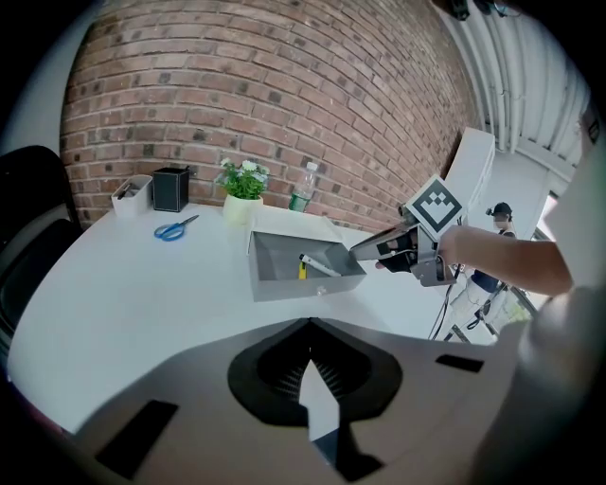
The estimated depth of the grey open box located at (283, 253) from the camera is 13.8 in.
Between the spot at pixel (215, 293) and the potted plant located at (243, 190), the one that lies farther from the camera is the potted plant located at (243, 190).
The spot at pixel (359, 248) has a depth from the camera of 9.5 in.
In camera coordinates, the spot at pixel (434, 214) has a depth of 5.8 in.
